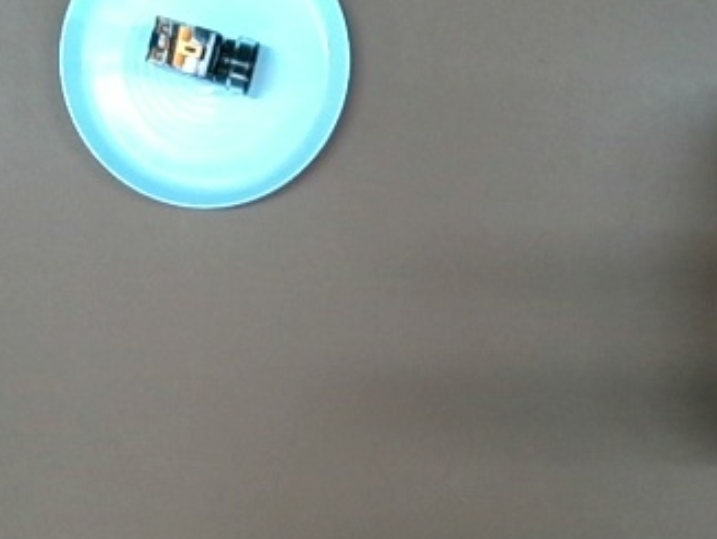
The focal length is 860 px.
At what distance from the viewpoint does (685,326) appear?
597mm

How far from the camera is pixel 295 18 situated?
1.804ft

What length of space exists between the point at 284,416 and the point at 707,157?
13.07 inches

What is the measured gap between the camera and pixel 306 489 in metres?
0.59

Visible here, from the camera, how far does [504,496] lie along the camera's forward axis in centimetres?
60.4

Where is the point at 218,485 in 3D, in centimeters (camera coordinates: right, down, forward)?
(-9.8, 15.1, 59.0)

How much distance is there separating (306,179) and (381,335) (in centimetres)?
11.7

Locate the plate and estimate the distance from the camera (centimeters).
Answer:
(218, 152), 55.9 centimeters

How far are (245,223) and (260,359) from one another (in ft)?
0.31

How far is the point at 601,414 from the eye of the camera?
60.1cm

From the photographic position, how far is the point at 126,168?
548 millimetres

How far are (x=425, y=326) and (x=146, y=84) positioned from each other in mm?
246

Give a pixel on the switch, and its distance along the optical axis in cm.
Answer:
(207, 53), 51.7 cm

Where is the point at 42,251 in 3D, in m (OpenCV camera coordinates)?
(-0.214, -0.012, 0.563)

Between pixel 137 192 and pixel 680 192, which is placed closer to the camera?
pixel 137 192

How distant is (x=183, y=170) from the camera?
1.831ft

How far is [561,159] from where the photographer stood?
578mm
